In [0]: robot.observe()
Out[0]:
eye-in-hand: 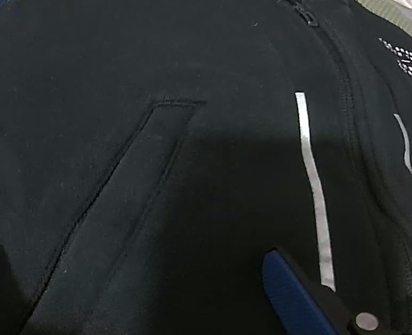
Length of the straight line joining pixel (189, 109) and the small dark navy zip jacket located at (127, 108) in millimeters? Approx. 26 millimetres
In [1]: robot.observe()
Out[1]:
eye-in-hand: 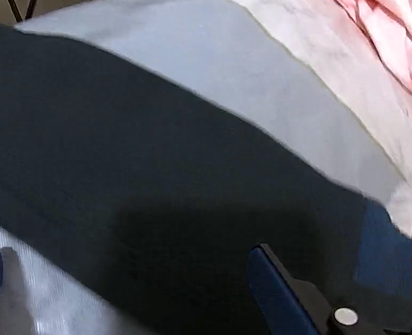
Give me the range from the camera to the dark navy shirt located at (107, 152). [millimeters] Approx. 143 millimetres
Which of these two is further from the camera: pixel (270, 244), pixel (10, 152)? Pixel (270, 244)
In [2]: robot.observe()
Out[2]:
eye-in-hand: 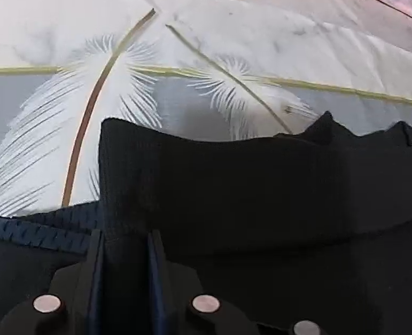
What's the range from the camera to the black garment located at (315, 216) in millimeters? Approx. 149 millimetres
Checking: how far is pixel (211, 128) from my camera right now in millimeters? Approx. 196 millimetres
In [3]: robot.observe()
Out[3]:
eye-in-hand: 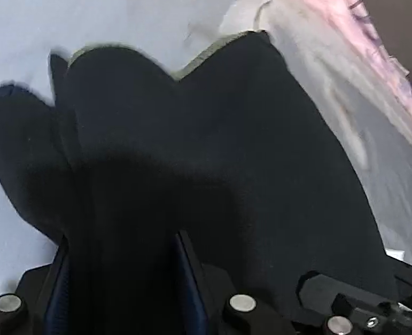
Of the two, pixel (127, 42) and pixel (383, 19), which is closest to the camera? Pixel (127, 42)
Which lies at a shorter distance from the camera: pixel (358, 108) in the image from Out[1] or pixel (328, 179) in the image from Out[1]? Pixel (328, 179) in the image from Out[1]
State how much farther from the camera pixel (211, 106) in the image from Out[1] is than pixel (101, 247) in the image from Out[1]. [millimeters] Approx. 62 millimetres
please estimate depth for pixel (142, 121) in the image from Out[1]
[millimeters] Approx. 159 millimetres
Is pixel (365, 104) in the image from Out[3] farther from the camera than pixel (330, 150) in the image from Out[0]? Yes
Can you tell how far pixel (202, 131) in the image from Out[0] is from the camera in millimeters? Approx. 135 millimetres
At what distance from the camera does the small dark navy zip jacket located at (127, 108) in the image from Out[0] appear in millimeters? Approx. 133 millimetres
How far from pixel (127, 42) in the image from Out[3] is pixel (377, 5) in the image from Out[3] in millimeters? Approx. 910 millimetres
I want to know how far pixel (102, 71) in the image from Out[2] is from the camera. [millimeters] Approx. 201 millimetres
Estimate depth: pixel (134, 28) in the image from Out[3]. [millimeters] Approx. 288 millimetres
